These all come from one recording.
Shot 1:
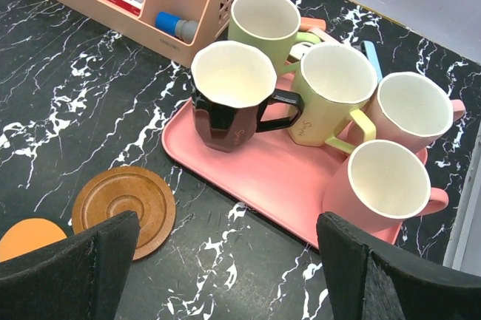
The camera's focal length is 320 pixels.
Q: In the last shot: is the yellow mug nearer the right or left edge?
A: right
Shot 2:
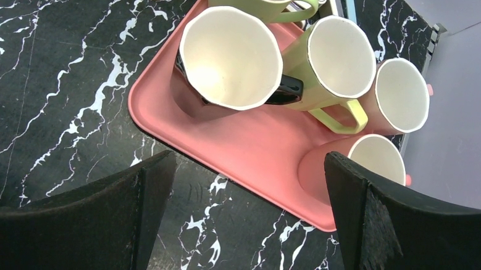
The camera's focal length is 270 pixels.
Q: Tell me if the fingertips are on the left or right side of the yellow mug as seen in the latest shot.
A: left
